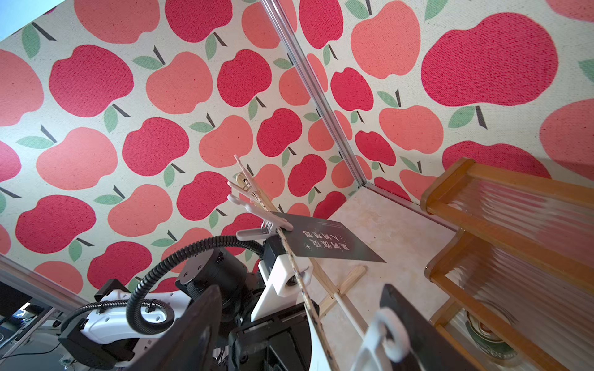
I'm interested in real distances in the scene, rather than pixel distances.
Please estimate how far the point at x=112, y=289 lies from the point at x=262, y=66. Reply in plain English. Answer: ~66.8 cm
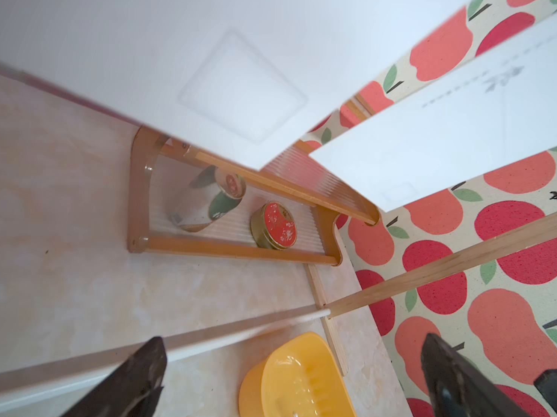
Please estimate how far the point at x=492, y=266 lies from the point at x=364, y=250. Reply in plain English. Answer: ~33.3 cm
